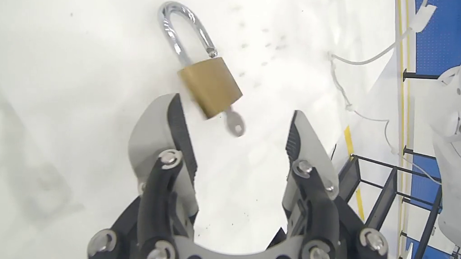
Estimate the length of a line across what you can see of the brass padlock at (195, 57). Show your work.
Actual size ≈ 12.5 cm
Edge pixels: (163, 4), (241, 135)
Apparent size = √((241 - 163)² + (135 - 4)²) = 152 px
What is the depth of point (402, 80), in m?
2.94
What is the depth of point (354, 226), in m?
0.08
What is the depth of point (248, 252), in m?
0.27
